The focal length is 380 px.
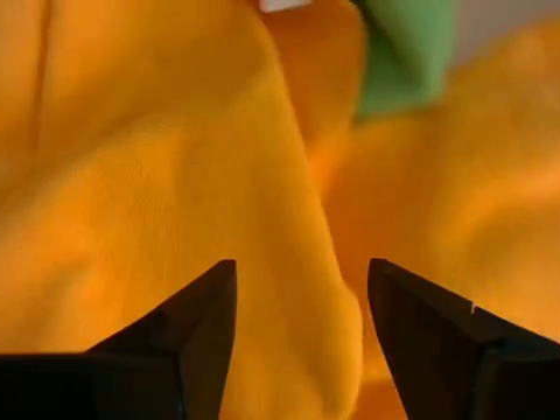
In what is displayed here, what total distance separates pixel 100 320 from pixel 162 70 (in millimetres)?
108

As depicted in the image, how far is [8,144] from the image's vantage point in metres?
0.161

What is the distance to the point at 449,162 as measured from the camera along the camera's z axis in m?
0.171

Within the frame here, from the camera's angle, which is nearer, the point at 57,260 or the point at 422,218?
the point at 57,260

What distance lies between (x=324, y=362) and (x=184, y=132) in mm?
110

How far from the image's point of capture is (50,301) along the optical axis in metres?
0.143

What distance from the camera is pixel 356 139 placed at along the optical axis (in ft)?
0.583

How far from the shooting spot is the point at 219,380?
84 mm

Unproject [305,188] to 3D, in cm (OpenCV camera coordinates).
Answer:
(1.0, -0.9, 15.5)

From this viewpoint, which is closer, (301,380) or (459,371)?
(459,371)

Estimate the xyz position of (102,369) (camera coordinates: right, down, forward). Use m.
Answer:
(-0.018, 0.016, 0.037)

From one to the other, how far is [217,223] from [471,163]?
11.4 cm

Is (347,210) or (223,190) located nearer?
(223,190)

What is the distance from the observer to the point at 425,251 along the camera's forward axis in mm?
173

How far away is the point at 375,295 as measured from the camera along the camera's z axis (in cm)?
10.1

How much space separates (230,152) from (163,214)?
3.7 centimetres

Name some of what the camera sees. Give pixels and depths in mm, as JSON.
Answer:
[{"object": "orange towel", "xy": [125, 175], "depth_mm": 149}]

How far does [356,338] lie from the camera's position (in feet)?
0.524
